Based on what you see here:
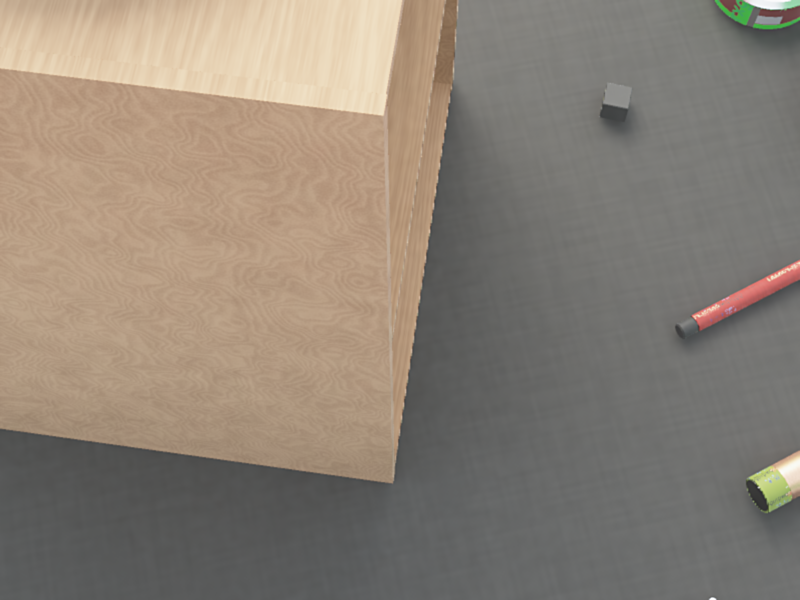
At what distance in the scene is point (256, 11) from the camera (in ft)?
1.524

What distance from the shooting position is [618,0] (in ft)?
3.425

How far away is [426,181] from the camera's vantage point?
3.182ft

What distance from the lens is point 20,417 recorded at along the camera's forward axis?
2.854ft

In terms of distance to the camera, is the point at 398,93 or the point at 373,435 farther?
the point at 373,435

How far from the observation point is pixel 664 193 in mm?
975

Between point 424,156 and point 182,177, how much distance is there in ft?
1.581

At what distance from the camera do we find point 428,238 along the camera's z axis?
953 millimetres

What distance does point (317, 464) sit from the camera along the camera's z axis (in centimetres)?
87.1

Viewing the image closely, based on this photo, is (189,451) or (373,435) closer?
(373,435)

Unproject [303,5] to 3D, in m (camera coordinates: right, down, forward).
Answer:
(-0.035, -0.106, 0.465)

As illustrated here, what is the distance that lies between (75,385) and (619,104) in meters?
0.458

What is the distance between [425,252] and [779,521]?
309 millimetres

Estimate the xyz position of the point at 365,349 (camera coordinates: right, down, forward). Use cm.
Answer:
(-1.7, 2.5, 65.8)

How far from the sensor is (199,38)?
460 mm

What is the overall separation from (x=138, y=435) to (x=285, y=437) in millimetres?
112

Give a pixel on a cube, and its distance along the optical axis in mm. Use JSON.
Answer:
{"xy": [616, 102], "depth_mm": 983}

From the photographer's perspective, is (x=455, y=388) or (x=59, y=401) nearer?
(x=59, y=401)
